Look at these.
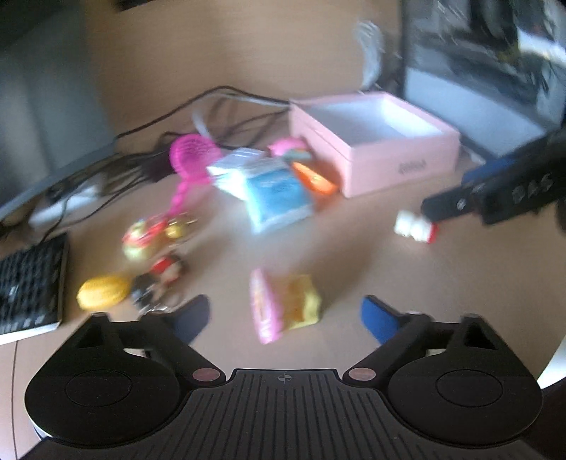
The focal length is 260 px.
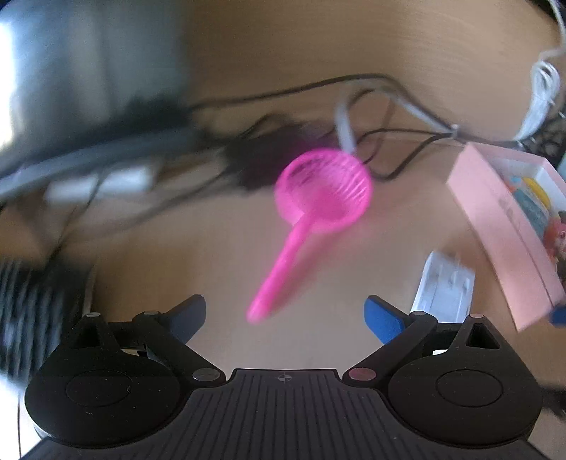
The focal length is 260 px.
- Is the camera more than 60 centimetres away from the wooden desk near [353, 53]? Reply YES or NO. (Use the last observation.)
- NO.
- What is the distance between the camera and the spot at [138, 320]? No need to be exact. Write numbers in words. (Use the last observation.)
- Nine centimetres.
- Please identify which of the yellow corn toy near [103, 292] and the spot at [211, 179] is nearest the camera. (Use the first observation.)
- The yellow corn toy near [103, 292].
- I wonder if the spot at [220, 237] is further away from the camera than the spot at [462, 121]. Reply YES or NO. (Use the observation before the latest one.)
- NO.
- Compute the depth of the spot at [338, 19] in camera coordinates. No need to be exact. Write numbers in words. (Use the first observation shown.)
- Thirty-nine centimetres.
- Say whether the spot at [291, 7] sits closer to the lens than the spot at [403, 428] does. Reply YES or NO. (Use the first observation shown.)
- NO.
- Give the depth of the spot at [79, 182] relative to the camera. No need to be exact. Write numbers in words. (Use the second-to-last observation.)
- Thirty-seven centimetres.
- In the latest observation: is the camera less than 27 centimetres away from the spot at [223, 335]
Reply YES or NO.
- YES.
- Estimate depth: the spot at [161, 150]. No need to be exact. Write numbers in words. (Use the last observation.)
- Seventeen centimetres.
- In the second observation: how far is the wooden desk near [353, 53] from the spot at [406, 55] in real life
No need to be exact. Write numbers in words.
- Seven centimetres.
